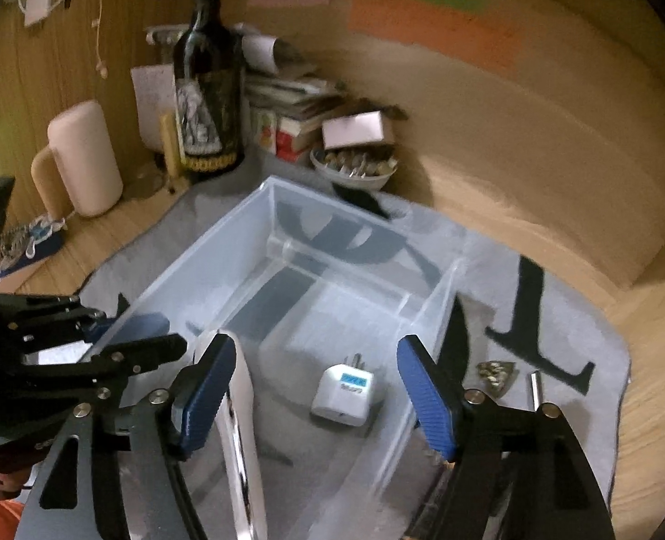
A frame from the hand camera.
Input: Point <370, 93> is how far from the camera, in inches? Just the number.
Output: 12.6
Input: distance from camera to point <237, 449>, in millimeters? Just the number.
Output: 127
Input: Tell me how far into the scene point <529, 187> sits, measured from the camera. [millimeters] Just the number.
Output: 287
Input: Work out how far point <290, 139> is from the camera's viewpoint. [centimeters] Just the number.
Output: 30.2
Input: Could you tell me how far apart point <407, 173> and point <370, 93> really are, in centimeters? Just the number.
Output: 12.3
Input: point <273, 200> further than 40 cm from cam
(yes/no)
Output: No.
